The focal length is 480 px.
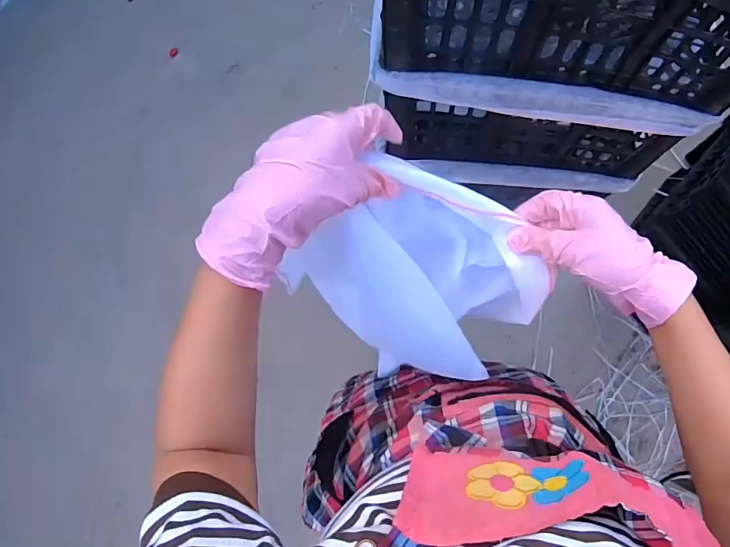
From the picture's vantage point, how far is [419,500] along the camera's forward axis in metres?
0.24

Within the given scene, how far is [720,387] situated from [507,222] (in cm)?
21.4

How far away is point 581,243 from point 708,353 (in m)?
0.13

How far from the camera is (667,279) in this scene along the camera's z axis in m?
0.29

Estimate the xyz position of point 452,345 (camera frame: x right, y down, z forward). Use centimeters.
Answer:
(8.1, 6.8, 44.1)

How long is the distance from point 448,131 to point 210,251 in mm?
557

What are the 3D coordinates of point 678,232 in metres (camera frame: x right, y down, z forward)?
(0.663, -0.092, 0.867)

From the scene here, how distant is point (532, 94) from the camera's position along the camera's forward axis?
1.824ft

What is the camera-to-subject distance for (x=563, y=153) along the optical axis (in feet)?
2.43

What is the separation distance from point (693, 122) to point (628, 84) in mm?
136

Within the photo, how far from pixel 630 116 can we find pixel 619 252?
365mm

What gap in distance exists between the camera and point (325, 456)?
45.9 cm

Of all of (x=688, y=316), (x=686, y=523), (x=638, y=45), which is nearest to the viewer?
(x=686, y=523)

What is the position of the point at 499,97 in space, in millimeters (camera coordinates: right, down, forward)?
(163, -228, 570)

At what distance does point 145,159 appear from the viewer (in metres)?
1.41

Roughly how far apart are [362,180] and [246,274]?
4.18 inches

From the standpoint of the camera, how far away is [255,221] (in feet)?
0.92

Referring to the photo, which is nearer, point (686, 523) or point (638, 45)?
point (686, 523)

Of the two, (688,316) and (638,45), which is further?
(638,45)

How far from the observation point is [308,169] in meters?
0.29

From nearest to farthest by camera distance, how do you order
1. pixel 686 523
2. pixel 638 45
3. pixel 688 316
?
1. pixel 686 523
2. pixel 688 316
3. pixel 638 45

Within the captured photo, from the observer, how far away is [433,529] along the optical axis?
0.712 ft
